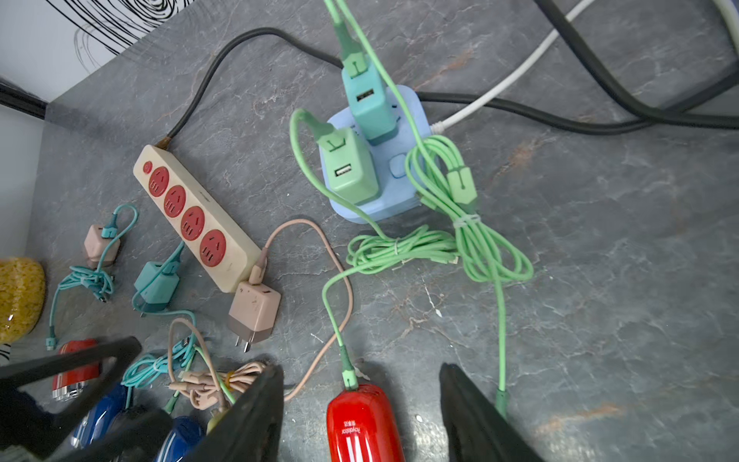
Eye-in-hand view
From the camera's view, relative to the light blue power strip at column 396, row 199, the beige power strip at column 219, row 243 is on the left.
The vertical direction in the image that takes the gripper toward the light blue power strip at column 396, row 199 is up.
